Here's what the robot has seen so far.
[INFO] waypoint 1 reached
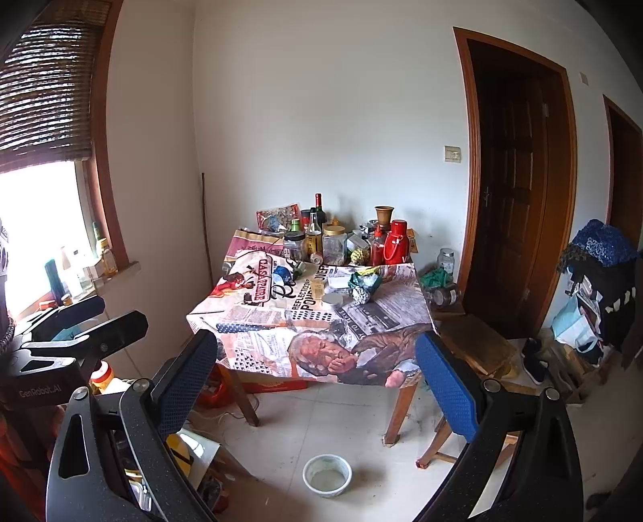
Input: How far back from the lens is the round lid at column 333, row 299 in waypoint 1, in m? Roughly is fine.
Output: 0.78
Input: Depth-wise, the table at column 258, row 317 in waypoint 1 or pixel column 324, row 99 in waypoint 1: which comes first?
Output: table at column 258, row 317 in waypoint 1
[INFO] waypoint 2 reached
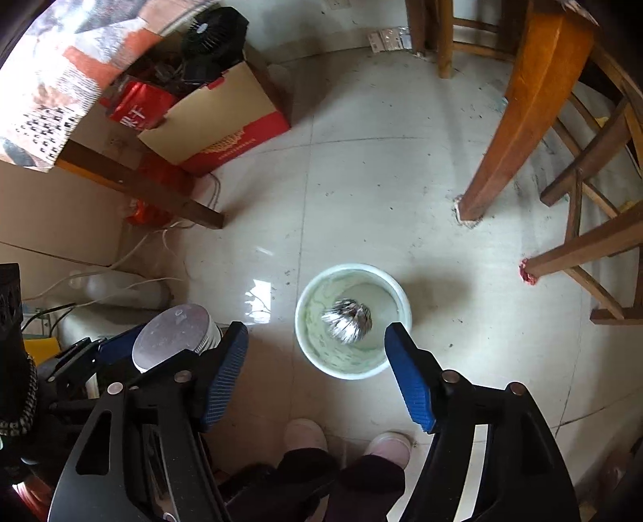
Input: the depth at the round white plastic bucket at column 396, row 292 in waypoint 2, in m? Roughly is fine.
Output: 0.36
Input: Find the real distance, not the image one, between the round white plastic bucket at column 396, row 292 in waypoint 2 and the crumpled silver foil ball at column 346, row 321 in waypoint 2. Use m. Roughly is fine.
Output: 0.12
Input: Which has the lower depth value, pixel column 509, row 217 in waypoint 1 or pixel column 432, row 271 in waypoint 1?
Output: pixel column 432, row 271 in waypoint 1
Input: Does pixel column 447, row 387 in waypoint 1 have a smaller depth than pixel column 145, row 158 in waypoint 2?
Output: Yes.
